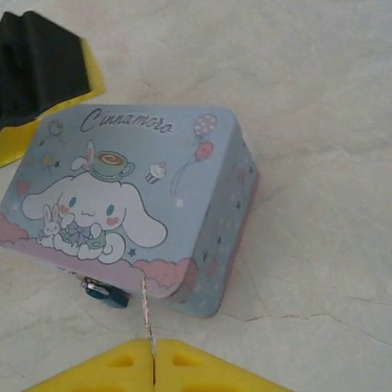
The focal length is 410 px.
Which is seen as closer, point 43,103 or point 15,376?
point 43,103

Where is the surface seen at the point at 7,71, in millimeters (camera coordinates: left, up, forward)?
(106, 70, 223)

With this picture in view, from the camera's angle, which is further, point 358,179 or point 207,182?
point 358,179

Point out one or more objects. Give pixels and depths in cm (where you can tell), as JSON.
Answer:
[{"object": "thin metal key", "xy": [147, 315]}, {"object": "padlock", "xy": [101, 292], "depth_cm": 29.5}]

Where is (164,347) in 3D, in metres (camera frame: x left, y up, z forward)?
(0.007, -0.031, 0.084)

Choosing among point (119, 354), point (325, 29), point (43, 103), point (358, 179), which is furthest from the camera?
point (325, 29)

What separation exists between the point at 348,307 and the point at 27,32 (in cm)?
25.4

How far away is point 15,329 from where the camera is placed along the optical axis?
1.134 ft

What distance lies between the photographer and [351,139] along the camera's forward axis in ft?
1.031

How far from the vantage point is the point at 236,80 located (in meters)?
0.380

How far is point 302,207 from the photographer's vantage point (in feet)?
1.000

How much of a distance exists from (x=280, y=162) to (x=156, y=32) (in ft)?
0.742

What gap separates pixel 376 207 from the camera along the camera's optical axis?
287mm

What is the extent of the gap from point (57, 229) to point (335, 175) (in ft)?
0.660

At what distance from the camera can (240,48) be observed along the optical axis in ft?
1.294

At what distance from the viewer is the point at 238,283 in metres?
0.296

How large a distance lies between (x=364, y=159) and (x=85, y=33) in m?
0.369

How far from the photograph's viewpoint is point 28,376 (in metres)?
0.320
